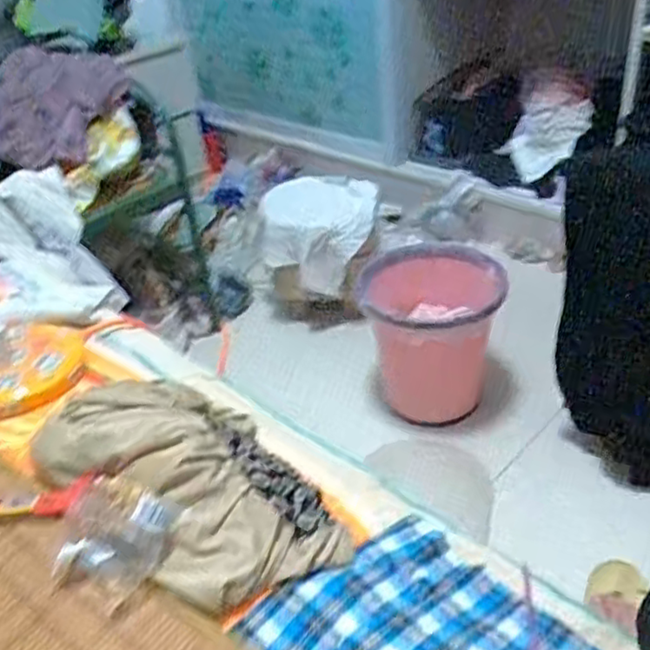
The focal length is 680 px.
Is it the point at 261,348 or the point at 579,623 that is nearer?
the point at 579,623

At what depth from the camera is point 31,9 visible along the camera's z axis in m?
1.674

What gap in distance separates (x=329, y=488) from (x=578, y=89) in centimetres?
131.5

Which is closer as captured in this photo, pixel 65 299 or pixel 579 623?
pixel 579 623

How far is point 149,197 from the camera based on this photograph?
1.472 metres

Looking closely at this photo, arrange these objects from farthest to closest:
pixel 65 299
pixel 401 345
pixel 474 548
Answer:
pixel 401 345
pixel 65 299
pixel 474 548

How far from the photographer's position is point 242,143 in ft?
7.343

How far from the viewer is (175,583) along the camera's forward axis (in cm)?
53.7

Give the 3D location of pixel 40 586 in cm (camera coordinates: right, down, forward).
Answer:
(-23.2, 21.3, 55.6)

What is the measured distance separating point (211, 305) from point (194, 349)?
0.397 feet

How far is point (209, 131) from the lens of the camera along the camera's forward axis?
2220mm

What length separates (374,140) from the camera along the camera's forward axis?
6.408ft

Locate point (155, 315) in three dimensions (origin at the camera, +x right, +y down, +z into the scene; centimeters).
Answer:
(-37.8, -2.1, 152.1)

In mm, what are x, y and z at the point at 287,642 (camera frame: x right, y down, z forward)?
(-28, 235, 505)

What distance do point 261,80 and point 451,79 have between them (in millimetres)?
622

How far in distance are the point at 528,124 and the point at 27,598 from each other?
61.57 inches

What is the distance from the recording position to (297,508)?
0.586 meters

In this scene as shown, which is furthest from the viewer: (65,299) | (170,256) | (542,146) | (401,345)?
(542,146)

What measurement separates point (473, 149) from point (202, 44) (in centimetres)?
89.2

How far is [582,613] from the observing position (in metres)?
0.568

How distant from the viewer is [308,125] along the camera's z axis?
207.7 cm

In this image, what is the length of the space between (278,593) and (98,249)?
1185 millimetres

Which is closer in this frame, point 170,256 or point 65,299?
point 65,299
